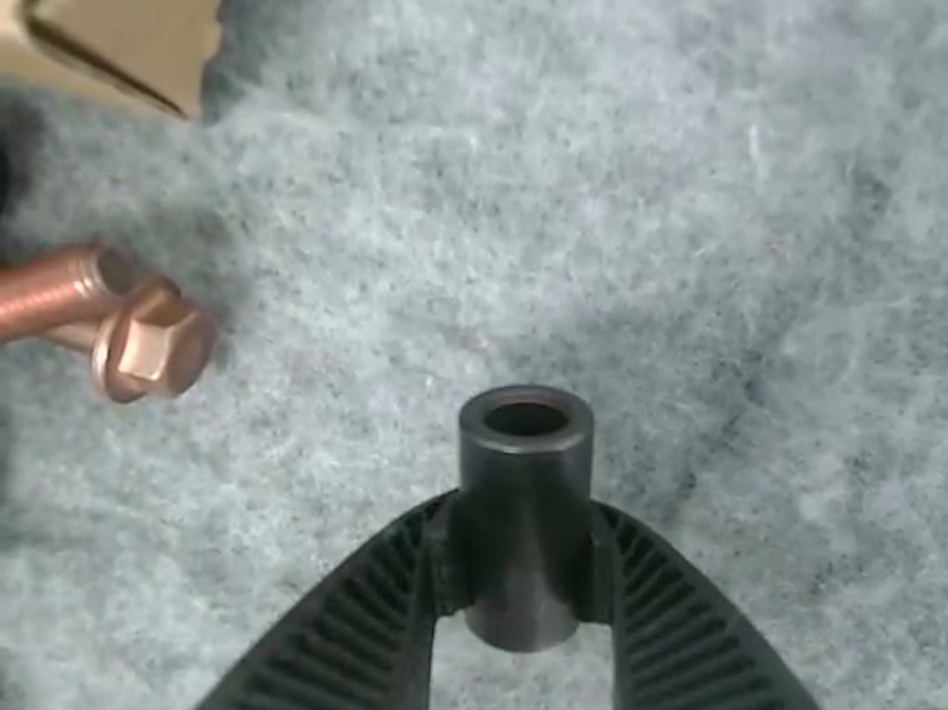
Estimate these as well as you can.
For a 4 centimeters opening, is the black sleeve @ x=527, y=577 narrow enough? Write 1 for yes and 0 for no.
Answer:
1
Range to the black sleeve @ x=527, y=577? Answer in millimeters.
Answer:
115 millimeters.
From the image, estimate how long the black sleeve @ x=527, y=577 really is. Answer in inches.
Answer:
around 1.6 inches
